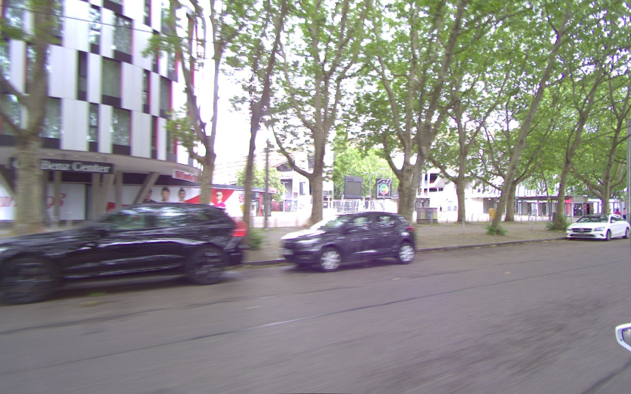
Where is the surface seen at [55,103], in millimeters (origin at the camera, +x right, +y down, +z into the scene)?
(-16193, -5685, 19992)

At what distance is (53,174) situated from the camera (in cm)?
2496

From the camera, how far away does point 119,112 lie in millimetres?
22078

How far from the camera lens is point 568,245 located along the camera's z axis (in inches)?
522

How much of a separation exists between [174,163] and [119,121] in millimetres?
5136

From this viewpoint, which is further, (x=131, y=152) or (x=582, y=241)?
(x=131, y=152)

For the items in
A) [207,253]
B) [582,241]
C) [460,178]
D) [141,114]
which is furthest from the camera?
[460,178]

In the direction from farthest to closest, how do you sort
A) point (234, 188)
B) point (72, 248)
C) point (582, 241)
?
point (234, 188)
point (582, 241)
point (72, 248)

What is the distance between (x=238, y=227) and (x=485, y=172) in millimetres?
31303

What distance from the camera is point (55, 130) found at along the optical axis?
786 inches

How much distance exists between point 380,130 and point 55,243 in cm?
2200

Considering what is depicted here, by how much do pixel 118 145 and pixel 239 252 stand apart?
63.2ft

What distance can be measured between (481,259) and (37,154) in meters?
17.7

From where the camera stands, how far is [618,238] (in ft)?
53.2

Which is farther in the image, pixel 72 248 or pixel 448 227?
pixel 448 227

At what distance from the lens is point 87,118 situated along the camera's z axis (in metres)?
20.8

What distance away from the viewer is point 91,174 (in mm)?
26132

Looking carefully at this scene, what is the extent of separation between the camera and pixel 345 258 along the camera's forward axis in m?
8.54

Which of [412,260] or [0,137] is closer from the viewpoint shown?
[412,260]

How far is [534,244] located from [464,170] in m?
17.2

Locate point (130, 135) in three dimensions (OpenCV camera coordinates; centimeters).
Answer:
(-1279, -421, 2206)

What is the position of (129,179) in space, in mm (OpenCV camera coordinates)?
(-18040, -1836, 30995)

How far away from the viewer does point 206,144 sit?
53.7 ft
